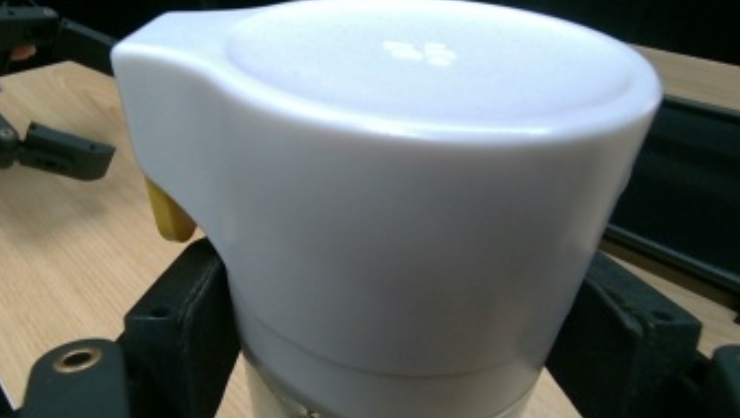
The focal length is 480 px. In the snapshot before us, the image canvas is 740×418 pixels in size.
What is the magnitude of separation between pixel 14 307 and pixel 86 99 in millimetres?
224

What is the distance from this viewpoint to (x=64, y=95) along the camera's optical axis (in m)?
0.365

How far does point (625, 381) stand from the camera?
0.067 metres

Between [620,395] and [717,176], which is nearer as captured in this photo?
[620,395]

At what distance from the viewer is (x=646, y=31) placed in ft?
6.097

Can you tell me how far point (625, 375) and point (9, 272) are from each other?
238 millimetres

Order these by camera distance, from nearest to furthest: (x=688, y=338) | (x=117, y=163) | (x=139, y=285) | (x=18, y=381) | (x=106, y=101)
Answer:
(x=688, y=338)
(x=18, y=381)
(x=139, y=285)
(x=117, y=163)
(x=106, y=101)

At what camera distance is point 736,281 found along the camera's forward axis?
0.622 feet

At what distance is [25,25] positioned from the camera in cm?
25.5

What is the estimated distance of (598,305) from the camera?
7.3cm

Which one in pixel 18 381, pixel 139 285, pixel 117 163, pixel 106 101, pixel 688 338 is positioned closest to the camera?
pixel 688 338

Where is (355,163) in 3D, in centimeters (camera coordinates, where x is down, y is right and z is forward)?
(-0.4, -0.1, 4.5)

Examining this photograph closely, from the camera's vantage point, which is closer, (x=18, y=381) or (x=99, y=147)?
(x=18, y=381)

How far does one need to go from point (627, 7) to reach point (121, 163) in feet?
6.796

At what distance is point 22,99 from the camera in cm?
35.6

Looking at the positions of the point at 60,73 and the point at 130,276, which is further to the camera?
the point at 60,73

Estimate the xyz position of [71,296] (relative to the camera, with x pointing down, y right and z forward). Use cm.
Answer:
(3.7, -12.6, 19.2)

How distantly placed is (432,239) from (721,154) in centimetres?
29.1

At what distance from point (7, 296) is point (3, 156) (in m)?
0.061

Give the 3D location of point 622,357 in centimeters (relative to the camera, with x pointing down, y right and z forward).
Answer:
(2.1, 3.5, 6.8)

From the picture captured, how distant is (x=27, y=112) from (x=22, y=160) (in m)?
0.162

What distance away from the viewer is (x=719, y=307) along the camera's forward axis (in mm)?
186

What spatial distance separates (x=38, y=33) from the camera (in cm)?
26.8
